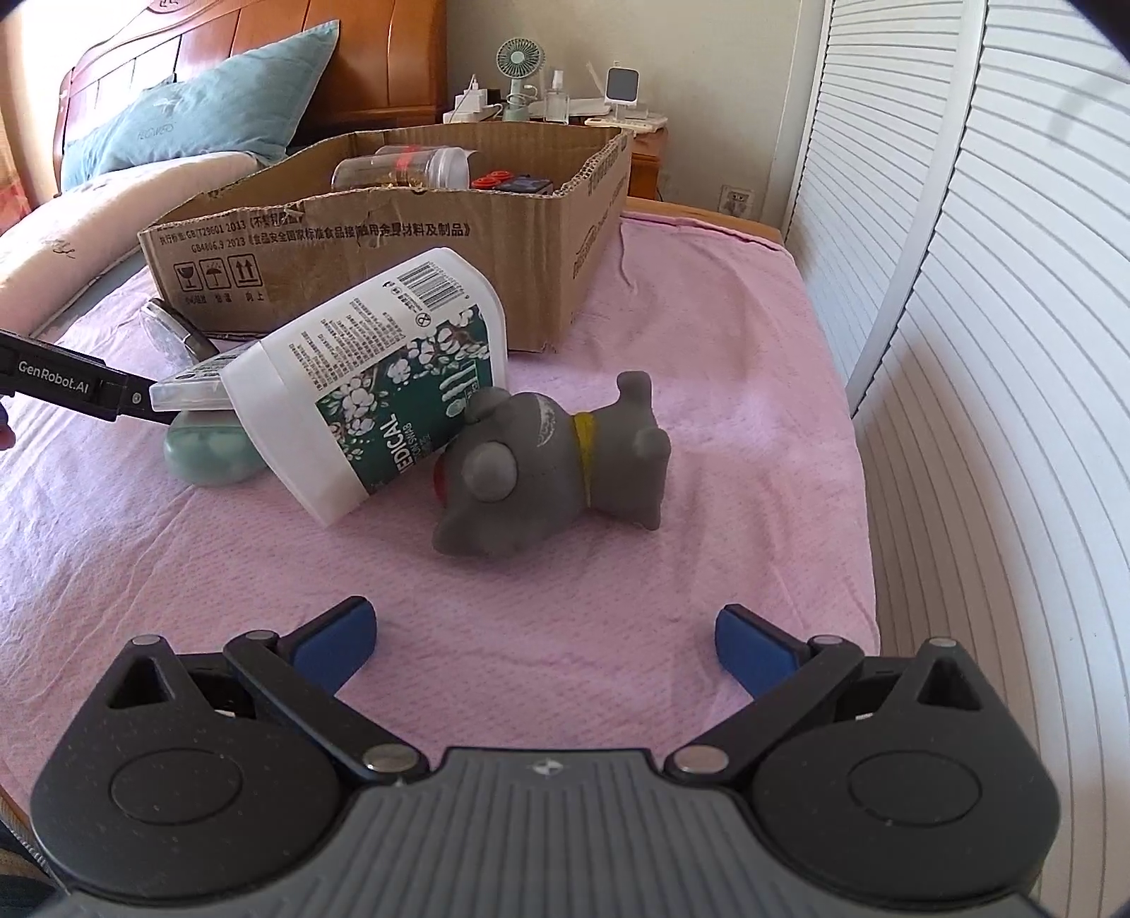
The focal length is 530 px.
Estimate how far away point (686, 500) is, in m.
0.180
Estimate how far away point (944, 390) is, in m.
0.370
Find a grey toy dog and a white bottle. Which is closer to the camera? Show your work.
Grey toy dog: pixel (523, 469), depth ≈ 14.4 cm
White bottle: pixel (555, 100), depth ≈ 89.9 cm
Depths: 14.4 < 89.9
Answer: grey toy dog
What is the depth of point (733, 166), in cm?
106.1
